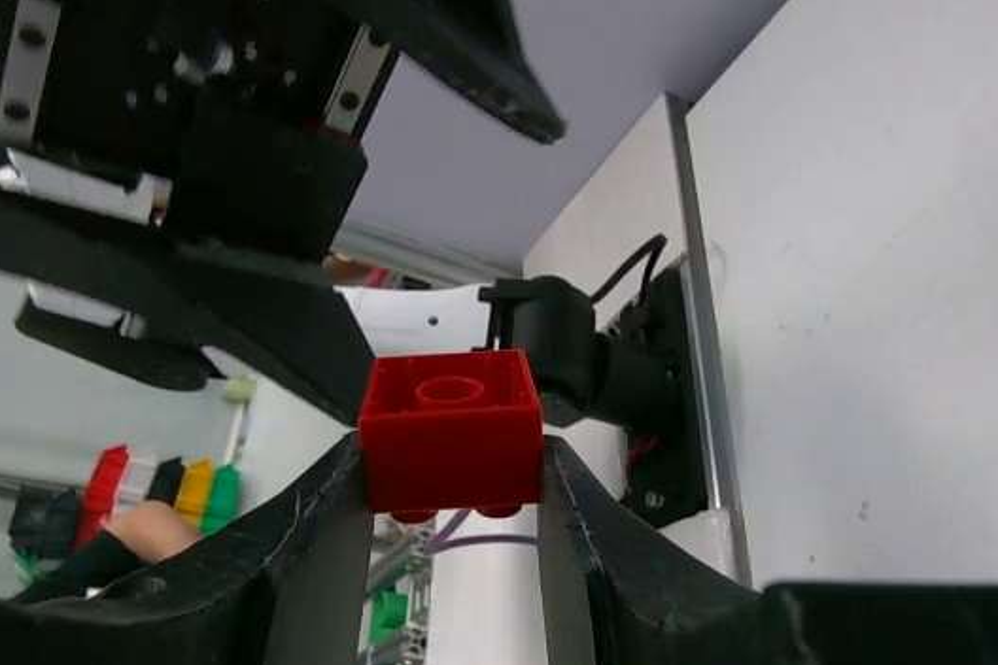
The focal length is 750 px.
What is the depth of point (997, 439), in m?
0.32
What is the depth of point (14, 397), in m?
2.29
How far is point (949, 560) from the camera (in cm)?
32.5
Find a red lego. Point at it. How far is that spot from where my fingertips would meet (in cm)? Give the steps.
Where the fingertips would meet: at (457, 447), depth: about 14.9 cm
Red lego: at (450, 424), depth: about 12.7 cm
Forward = object depth - fingertip depth = 12.7 - 14.9 = -2.2 cm
Right of the fingertips: about 0.0 cm
Down from the fingertips: about -0.7 cm
Total distance = sqrt(forward^2 + right^2 + down^2) = sqrt((-2.2)^2 + 0.0^2 + (-0.7)^2) = 2.3 cm
